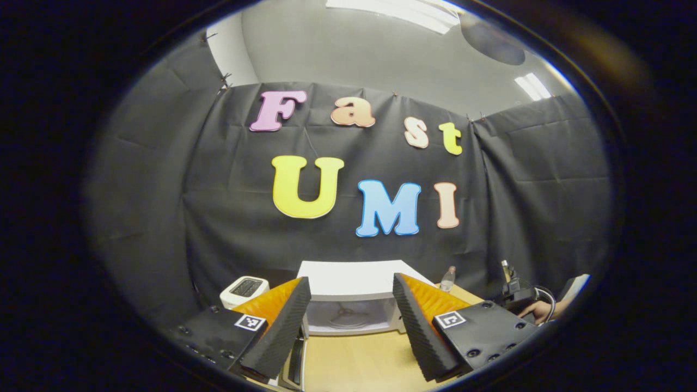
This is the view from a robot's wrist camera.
[INFO] the toaster @ <244, 288> to point <413, 212> straight line (centimeters): 90.9
[INFO] sensor-to-toaster @ <244, 288> distance (centimeters): 46.9
[INFO] sensor-to-point <245, 155> distance (centimeters): 75.0
